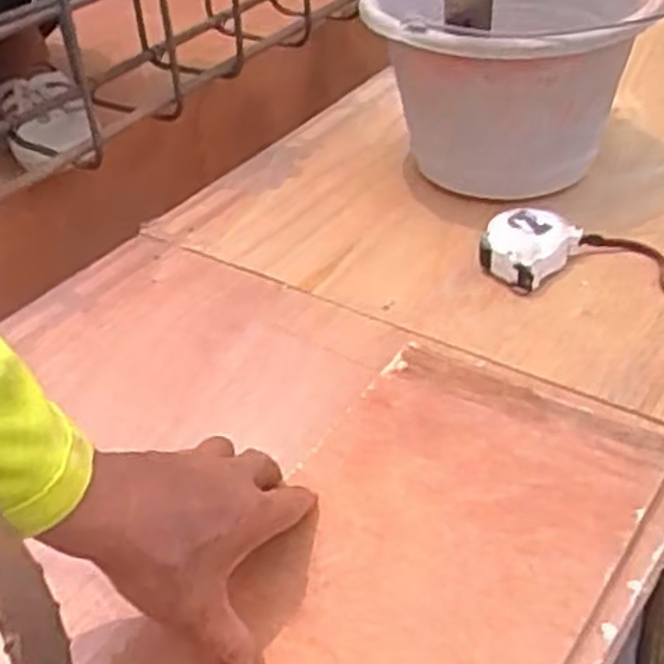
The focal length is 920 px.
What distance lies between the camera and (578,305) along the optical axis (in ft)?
2.307

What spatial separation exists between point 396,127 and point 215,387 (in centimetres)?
42.7

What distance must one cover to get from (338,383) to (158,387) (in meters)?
0.134

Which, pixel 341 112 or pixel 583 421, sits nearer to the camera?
pixel 583 421

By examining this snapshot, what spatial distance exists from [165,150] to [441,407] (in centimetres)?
65.6

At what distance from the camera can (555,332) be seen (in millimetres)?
675

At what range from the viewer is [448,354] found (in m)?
0.649

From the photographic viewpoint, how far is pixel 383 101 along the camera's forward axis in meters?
1.020

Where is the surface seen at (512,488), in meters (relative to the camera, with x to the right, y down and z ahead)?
(0.105, 0.091, 0.540)

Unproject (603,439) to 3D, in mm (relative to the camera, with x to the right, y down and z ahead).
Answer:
(165, 65, 564)

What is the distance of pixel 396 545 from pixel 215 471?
0.389ft

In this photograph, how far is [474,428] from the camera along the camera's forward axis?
1.898 ft

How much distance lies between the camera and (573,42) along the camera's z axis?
704 millimetres

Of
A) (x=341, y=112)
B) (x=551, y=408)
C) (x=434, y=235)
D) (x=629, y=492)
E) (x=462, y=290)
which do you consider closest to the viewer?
(x=629, y=492)

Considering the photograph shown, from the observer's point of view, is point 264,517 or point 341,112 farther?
point 341,112

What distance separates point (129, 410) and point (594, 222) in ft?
1.390

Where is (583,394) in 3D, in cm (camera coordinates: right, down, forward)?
(16.7, 4.2, 61.6)

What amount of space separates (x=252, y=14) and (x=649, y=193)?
0.525 m

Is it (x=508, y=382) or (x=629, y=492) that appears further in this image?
(x=508, y=382)

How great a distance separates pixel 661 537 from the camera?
0.527 metres

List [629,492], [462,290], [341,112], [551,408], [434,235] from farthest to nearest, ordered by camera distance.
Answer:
[341,112] > [434,235] > [462,290] > [551,408] > [629,492]

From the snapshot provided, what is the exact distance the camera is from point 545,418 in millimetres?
585

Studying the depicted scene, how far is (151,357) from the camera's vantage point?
2.255 feet
